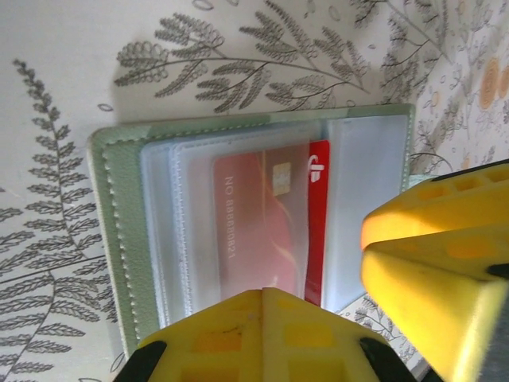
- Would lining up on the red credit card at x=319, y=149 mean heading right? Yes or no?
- Yes.
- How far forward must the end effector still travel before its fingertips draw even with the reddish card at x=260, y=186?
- That'd be 27 millimeters.
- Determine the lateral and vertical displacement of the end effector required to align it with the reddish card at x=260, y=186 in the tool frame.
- The in-plane displacement from the gripper axis to the reddish card at x=260, y=186 amounts to 1 millimeter to the left and 27 millimeters up.
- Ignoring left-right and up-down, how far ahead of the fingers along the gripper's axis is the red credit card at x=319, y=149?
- About 46 millimeters along the axis.
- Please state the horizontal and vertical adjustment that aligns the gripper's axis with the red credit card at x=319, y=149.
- It's 22 millimeters to the right and 34 millimeters up in the gripper's frame.
